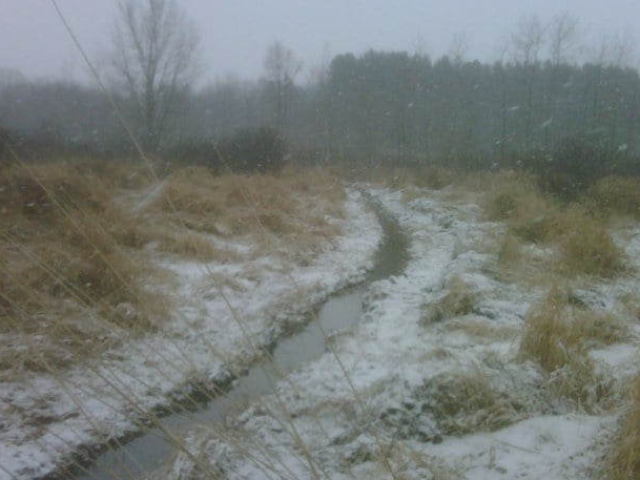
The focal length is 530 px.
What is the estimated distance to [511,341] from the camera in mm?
4856

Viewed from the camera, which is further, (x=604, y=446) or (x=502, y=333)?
(x=502, y=333)

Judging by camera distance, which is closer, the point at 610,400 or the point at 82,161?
the point at 610,400

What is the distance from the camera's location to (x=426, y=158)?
23.0 meters

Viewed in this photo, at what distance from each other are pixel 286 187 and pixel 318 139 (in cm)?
447

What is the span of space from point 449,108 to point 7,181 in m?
18.8

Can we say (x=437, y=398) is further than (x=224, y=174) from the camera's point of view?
No

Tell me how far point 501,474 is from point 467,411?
849 millimetres

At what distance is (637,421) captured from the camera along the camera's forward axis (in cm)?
286

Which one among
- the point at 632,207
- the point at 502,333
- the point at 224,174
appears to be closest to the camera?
the point at 502,333

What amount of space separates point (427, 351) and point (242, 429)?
6.82 ft

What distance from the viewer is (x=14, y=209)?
7483 mm

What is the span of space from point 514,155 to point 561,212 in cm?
809

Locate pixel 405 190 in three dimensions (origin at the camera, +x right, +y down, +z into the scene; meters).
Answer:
(3.13, -1.81, 19.32)

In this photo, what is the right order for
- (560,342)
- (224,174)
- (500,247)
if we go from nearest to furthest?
(560,342) < (500,247) < (224,174)

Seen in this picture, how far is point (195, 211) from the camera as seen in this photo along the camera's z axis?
10439 millimetres

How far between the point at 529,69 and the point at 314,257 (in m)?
12.8

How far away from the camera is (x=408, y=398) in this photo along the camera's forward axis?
4.03m

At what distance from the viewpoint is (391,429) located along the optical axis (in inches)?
149

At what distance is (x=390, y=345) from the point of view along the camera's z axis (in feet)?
18.2

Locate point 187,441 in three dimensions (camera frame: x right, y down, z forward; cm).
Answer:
(-84, 129, 343)

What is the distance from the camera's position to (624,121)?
43.5 feet

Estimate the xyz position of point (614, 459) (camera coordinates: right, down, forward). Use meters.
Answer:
(1.59, 1.19, 2.76)
